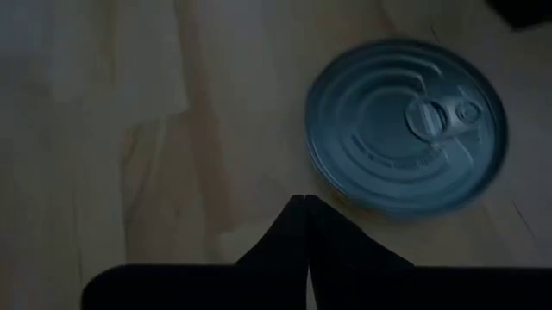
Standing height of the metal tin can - 0.019 metres
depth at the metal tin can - 0.147 metres
